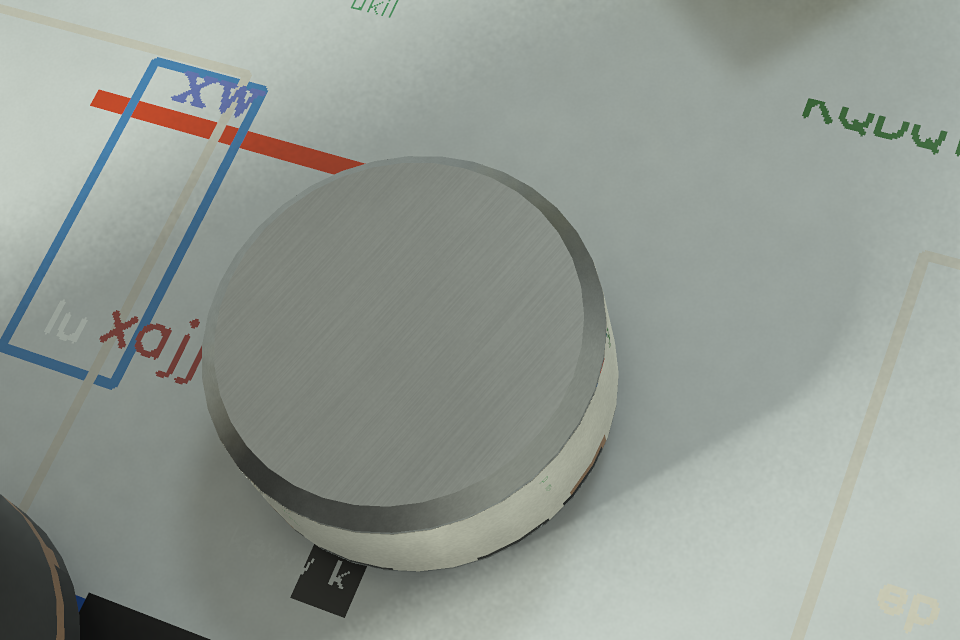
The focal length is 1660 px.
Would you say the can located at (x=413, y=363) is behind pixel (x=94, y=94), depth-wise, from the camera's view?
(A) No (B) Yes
(A)
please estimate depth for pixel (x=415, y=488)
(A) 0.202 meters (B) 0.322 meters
(B)
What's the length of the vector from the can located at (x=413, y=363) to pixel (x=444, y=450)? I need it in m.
0.020 meters
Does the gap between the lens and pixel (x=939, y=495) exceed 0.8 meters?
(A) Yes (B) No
(B)
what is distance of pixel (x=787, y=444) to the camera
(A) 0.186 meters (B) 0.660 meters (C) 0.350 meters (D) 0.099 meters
(C)
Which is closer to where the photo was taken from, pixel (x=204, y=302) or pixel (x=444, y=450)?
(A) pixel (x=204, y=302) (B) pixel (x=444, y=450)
(B)
